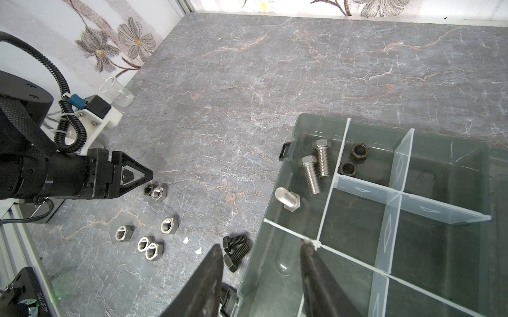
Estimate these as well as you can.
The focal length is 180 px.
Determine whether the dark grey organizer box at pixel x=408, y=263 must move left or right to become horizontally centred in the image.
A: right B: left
B: left
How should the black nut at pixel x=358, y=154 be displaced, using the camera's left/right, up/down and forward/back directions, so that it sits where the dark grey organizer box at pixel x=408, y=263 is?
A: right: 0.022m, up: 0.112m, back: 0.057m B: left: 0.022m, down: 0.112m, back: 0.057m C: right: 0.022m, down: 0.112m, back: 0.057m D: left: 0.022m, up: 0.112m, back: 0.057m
C: right: 0.022m, down: 0.112m, back: 0.057m
